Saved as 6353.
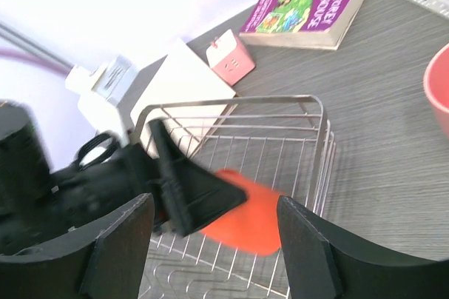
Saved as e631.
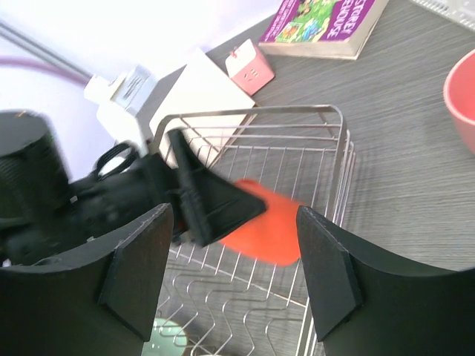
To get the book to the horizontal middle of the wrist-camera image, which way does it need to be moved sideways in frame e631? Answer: Left.
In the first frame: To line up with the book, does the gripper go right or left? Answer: Right.
